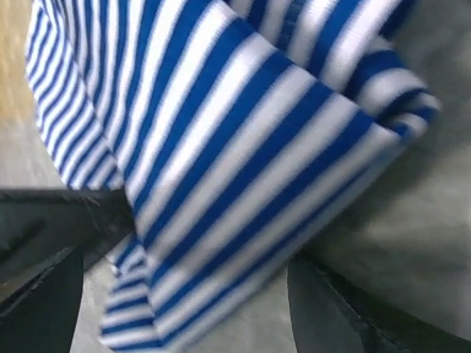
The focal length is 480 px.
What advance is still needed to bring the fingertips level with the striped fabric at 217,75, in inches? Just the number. 0.3
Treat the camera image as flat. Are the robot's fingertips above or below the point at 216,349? above
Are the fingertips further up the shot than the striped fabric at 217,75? no
